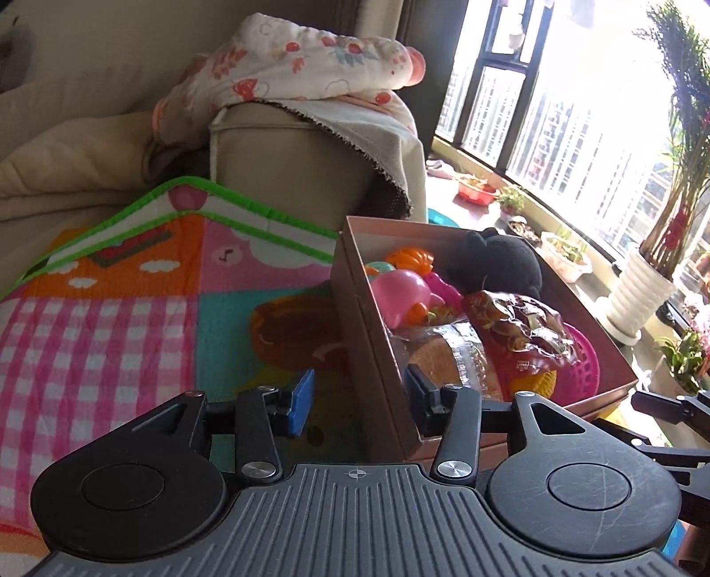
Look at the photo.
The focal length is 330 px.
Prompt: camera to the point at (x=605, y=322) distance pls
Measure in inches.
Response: approx. 50.8 in

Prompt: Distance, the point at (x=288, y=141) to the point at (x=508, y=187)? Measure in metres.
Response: approx. 2.174 m

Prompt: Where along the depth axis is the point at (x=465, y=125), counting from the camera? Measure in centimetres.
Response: approx. 281.7 cm

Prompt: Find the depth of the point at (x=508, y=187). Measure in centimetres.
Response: approx. 207.8 cm

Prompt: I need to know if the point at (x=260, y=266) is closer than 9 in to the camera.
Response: no

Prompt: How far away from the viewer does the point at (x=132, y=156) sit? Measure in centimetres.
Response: approx. 40.5 cm

